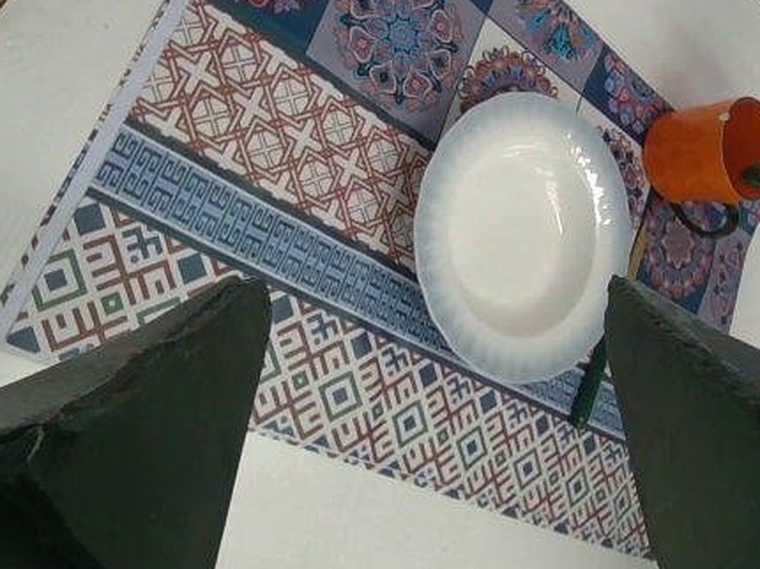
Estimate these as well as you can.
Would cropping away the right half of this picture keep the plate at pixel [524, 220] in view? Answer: no
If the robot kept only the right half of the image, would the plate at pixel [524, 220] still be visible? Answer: yes
